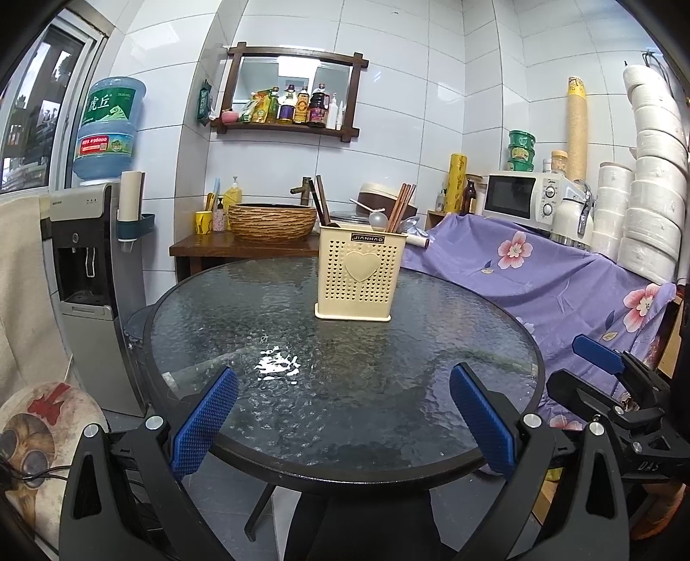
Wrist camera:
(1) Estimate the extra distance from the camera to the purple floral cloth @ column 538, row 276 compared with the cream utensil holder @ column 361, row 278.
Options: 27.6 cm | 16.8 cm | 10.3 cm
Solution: 27.6 cm
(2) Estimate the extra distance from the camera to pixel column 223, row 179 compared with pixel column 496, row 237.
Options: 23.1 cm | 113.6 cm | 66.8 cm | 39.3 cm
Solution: 23.1 cm
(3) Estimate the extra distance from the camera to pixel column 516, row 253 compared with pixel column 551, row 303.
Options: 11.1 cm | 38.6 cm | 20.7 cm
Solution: 20.7 cm
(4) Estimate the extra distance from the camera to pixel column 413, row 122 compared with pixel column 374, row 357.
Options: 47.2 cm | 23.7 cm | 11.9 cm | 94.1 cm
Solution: 94.1 cm
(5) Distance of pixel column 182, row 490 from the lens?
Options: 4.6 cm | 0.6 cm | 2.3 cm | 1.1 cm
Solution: 4.6 cm
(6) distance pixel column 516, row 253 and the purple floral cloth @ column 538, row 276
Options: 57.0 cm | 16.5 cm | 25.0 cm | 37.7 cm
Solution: 16.5 cm
